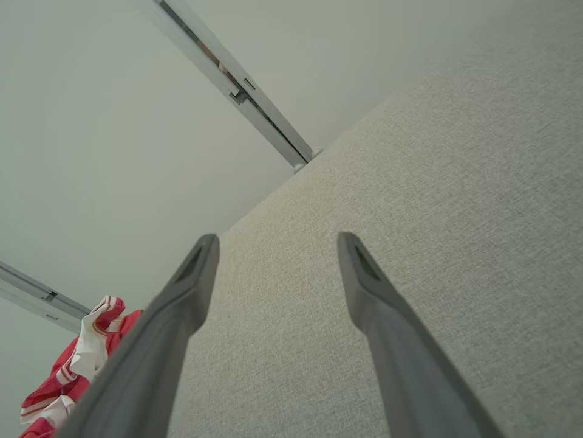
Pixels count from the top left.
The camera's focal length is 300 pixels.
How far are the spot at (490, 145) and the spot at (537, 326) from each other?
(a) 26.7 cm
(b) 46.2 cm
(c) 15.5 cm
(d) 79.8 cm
c
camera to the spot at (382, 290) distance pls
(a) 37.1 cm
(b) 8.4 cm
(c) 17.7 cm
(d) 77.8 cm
b
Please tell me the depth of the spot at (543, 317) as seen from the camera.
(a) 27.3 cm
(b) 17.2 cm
b
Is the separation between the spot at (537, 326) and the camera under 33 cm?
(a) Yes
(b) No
a
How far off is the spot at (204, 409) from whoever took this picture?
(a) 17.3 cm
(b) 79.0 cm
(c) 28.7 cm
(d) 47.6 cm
c
